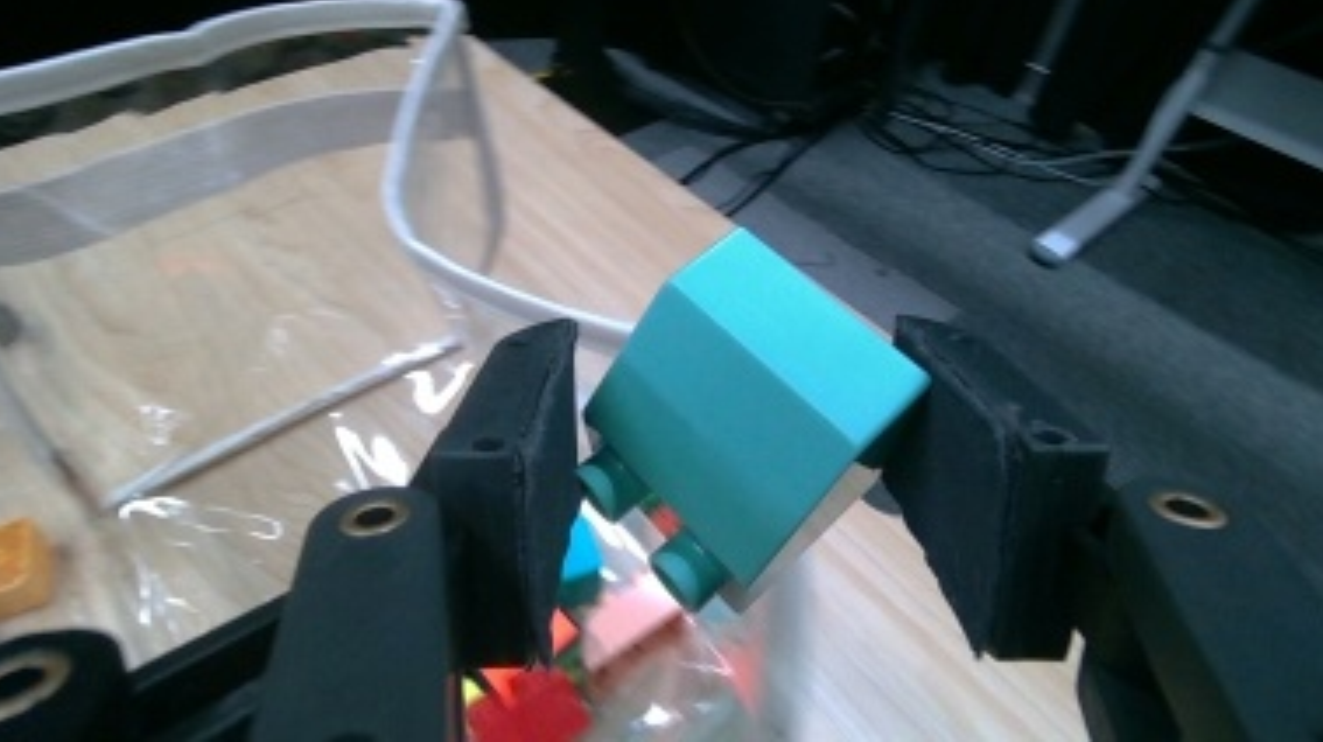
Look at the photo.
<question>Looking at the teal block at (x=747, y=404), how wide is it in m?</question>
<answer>0.03</answer>
